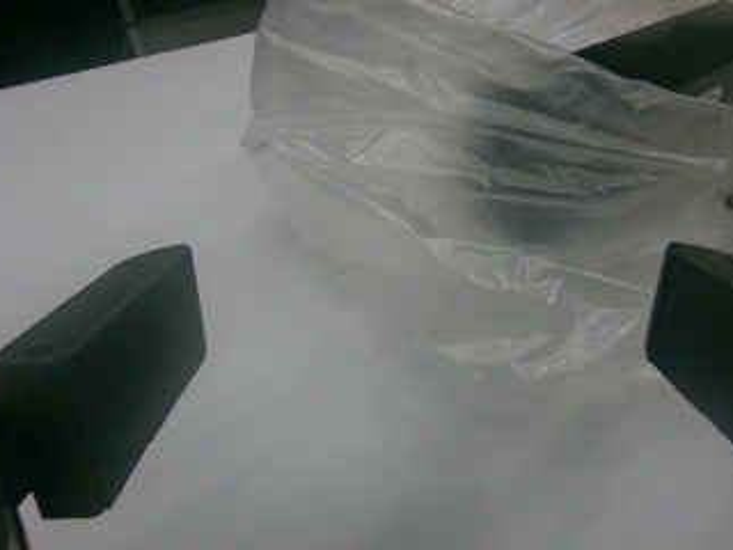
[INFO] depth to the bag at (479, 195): 14.8 centimetres
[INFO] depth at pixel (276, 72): 16.9 centimetres
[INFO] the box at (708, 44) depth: 20.3 centimetres
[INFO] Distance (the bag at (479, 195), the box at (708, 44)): 14.5 centimetres
